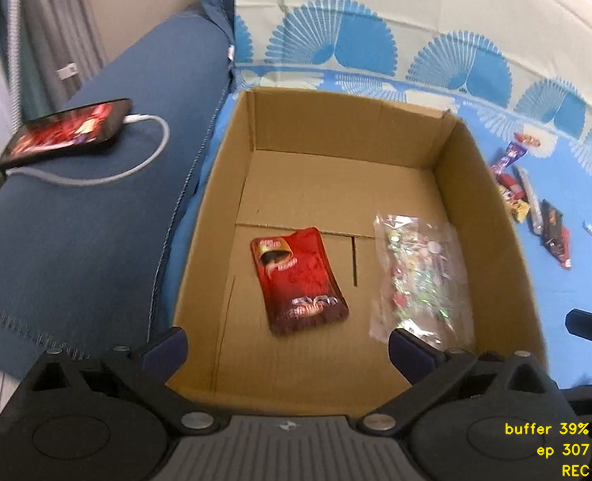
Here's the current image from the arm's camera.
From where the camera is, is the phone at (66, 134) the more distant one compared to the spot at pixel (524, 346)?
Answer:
yes
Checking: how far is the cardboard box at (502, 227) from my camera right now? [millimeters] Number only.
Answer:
260
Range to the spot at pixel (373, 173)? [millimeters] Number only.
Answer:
415
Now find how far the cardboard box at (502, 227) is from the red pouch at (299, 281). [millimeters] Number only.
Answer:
218
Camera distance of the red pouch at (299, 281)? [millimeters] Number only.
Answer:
308
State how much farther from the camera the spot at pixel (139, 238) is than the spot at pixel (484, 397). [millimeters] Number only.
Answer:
206
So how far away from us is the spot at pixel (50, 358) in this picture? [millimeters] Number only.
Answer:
71
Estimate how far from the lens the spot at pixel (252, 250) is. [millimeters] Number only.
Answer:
333
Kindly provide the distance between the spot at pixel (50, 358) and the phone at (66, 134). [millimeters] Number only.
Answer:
267
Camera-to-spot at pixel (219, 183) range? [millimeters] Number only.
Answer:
276
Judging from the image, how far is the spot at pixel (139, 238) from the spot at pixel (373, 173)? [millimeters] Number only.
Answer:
309
